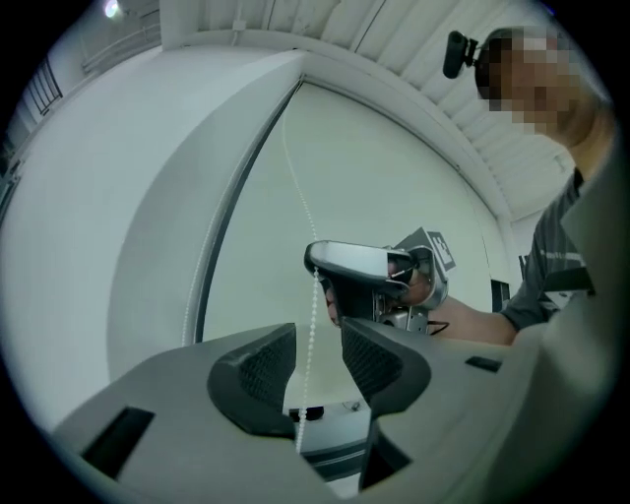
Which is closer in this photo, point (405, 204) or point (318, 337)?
point (318, 337)

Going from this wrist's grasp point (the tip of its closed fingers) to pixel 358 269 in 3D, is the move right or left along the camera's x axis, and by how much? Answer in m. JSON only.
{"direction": "right", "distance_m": 0.035}

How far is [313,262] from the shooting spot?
0.459ft

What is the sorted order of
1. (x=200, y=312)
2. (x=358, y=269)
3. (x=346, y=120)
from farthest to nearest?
(x=346, y=120) → (x=200, y=312) → (x=358, y=269)

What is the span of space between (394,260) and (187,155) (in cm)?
43.4

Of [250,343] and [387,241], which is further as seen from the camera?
[387,241]

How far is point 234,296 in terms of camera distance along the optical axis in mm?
281

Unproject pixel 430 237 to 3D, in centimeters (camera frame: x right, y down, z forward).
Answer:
(14.6, -1.6, 15.7)

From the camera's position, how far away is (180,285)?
23.1cm

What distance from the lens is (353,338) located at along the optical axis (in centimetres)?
9.3

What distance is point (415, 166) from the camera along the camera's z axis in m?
0.648

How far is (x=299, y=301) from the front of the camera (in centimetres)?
31.6

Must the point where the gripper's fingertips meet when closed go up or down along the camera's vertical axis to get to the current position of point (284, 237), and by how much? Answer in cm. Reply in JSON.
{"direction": "up", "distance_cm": 8.4}

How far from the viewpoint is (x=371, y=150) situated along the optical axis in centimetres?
56.4

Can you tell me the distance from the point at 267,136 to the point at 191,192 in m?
0.335

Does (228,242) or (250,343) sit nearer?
(250,343)

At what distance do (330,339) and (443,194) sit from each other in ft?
3.127

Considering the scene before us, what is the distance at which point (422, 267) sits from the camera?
0.478 feet

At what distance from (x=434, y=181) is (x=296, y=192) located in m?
0.832

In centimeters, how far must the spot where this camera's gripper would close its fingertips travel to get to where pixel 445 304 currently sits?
17.5

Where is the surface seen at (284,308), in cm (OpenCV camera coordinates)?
(-6.1, 12.5, 30.4)

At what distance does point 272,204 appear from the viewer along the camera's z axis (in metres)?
0.360

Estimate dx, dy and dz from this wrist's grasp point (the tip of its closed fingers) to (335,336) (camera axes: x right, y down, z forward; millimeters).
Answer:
(42, 144, 201)

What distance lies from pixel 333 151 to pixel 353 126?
0.975 ft

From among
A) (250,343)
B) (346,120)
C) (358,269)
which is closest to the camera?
(250,343)

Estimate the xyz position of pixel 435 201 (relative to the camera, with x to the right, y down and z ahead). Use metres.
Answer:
(0.616, -0.250, 0.606)

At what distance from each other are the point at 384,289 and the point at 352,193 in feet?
1.225
